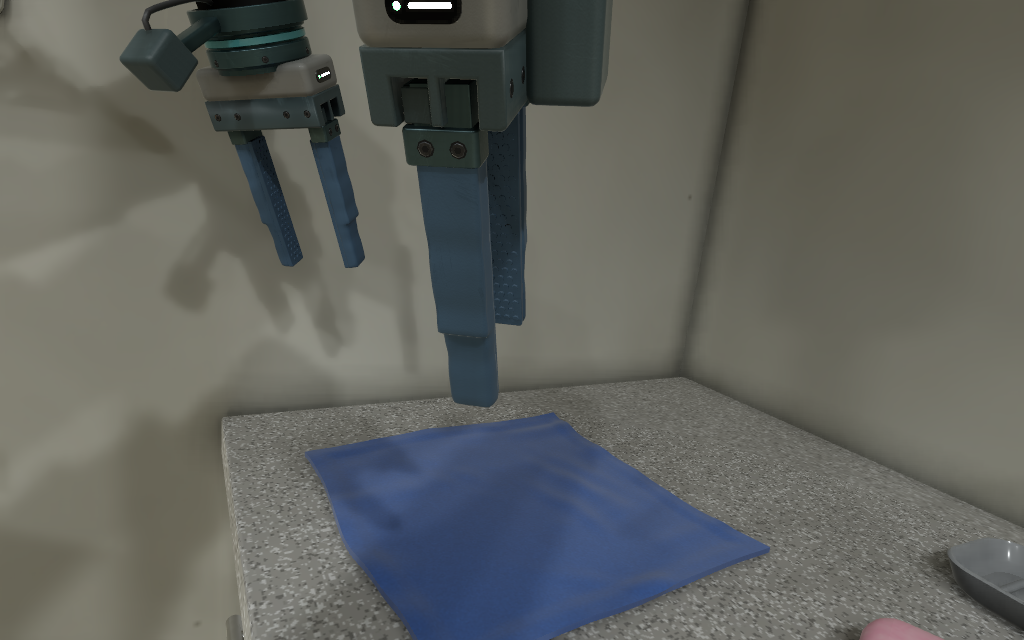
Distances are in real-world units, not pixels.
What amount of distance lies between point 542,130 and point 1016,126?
17.44 inches

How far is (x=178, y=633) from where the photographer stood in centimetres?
58.0

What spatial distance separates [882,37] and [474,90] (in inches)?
25.74

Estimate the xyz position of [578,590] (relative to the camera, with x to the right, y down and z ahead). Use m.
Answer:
(0.041, 0.168, 0.349)

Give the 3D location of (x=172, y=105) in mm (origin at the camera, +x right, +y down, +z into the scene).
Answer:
(-283, -179, 468)

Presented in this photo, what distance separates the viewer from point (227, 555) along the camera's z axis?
58.5 centimetres

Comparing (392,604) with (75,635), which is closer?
(392,604)

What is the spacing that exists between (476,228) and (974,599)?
450 millimetres

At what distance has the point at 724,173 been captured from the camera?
78.1 cm

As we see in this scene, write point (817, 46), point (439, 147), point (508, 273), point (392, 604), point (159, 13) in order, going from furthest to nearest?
point (817, 46) > point (159, 13) > point (392, 604) > point (508, 273) > point (439, 147)

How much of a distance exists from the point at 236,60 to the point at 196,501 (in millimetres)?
425

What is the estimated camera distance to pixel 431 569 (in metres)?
0.353

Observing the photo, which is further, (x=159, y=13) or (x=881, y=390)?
(x=881, y=390)

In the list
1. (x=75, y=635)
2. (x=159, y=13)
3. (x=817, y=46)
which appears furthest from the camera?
(x=817, y=46)

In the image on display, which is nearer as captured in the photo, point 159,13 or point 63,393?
point 159,13

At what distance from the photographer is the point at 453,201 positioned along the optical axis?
0.544ft

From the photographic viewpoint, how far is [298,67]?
1.146ft

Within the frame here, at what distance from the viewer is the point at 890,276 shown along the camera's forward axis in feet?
1.964

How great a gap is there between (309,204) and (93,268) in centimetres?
18.3

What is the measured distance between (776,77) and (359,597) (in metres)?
0.739

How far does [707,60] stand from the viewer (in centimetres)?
73.4

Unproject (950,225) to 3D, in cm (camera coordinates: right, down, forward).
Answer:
(43.0, -9.3, 55.1)

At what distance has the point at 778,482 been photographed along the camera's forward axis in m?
0.535
